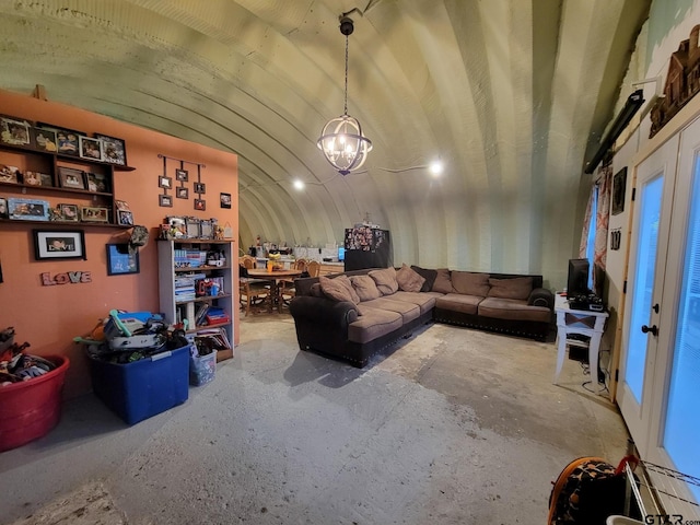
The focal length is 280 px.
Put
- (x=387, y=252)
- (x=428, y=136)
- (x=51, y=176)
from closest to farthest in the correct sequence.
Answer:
(x=51, y=176) < (x=428, y=136) < (x=387, y=252)

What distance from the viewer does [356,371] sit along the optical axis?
10.2 feet

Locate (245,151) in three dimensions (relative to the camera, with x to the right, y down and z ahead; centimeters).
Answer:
(-232, -247, 628)

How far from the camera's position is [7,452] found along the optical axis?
6.09ft

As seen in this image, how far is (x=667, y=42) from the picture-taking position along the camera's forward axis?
195 centimetres

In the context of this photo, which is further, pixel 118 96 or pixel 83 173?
pixel 118 96

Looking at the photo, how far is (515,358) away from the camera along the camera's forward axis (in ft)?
11.5

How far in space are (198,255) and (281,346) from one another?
1.57 meters

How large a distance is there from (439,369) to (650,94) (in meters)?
2.96

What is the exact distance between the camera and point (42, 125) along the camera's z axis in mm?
2264

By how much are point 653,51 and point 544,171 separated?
7.39 feet

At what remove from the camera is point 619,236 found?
2.71 metres

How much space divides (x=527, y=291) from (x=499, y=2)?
4002mm

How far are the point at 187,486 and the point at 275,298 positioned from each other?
4197mm

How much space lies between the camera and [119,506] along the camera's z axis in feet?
4.87

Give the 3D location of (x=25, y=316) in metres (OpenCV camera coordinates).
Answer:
(-2.58, 0.43, 2.25)

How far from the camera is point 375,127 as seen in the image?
4707 millimetres

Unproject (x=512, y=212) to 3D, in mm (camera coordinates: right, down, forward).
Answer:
(2821, -864, 4906)

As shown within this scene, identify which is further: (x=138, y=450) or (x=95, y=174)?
(x=95, y=174)

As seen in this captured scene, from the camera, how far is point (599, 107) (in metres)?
3.31

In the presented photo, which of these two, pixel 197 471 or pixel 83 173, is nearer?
pixel 197 471

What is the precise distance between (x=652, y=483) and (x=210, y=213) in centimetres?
431

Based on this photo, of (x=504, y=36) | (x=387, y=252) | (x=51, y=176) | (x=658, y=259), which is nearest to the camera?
(x=658, y=259)
